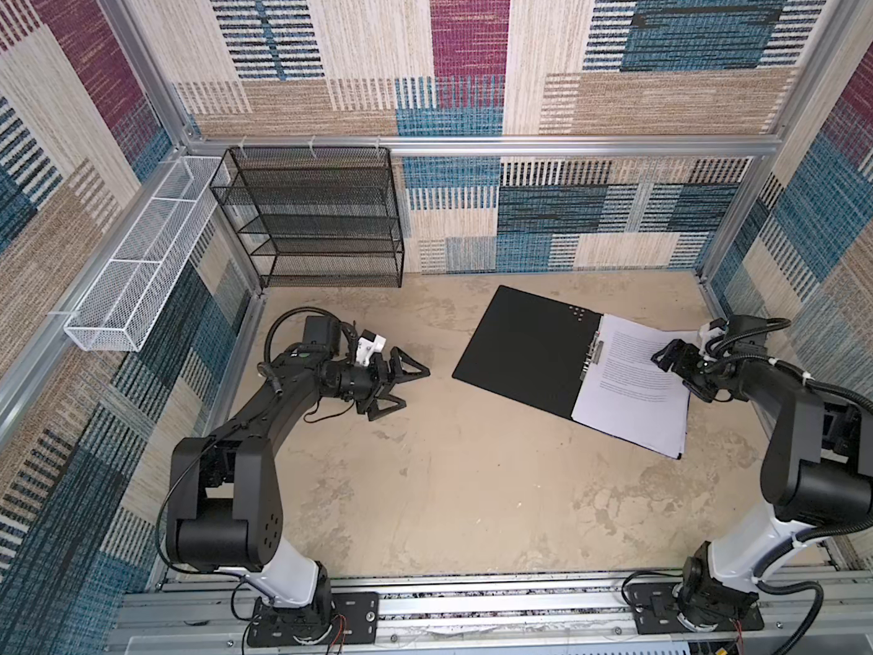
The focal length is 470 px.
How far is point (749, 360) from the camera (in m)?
0.69
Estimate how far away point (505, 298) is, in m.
1.19
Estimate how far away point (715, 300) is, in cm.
123.7
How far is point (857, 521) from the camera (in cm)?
48.0
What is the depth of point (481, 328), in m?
1.12
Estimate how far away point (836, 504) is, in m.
0.48
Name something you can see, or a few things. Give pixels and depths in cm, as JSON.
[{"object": "red and black ring binder", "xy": [546, 333], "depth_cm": 111.9}]
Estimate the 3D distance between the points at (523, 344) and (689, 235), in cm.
52.1
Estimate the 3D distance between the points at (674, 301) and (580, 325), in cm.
25.9
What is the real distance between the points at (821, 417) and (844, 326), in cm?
44.3
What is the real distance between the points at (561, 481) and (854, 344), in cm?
55.7
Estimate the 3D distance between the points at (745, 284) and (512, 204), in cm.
58.3
